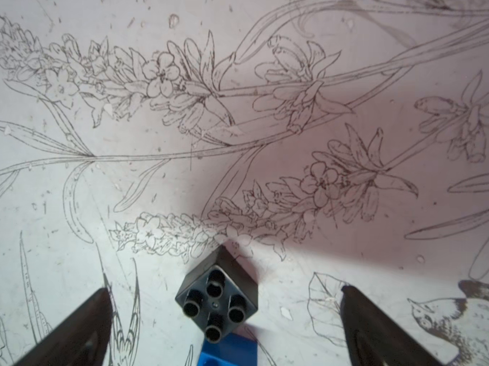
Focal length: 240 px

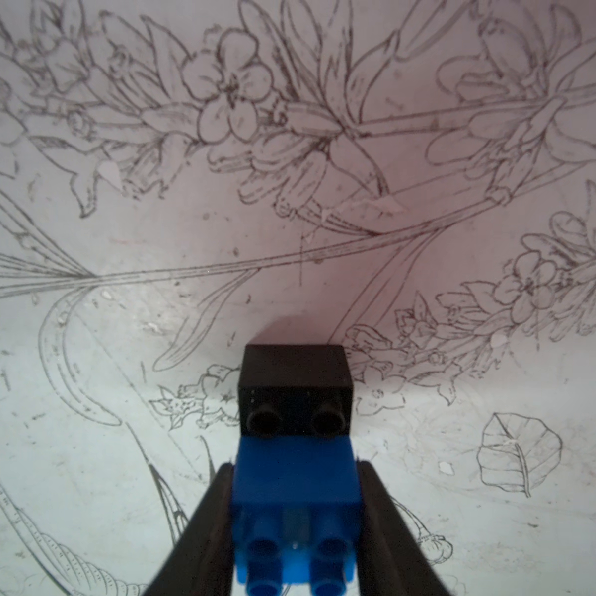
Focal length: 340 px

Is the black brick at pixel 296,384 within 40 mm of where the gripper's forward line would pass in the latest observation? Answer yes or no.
Yes.
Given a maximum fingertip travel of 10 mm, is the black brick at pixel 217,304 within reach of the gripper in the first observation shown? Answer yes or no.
No.
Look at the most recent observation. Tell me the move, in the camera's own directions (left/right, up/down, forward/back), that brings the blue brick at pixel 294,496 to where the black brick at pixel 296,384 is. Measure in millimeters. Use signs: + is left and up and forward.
[-1, 21, 13]
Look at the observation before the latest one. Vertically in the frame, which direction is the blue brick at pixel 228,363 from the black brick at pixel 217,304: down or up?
down
